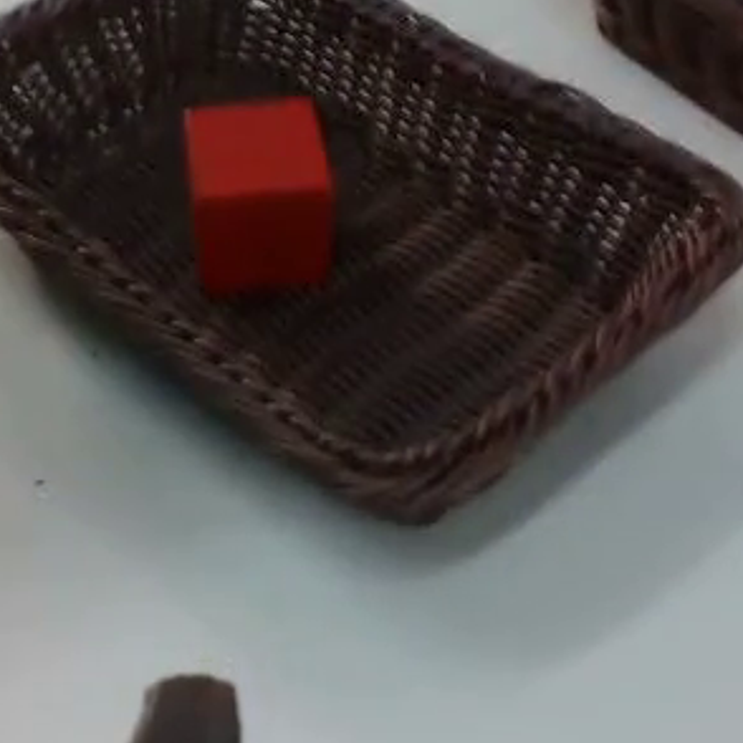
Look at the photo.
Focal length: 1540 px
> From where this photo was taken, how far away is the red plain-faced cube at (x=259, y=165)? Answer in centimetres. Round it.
roughly 55cm
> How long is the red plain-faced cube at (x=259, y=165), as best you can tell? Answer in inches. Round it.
roughly 3in
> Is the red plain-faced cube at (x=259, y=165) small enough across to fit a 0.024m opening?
nope
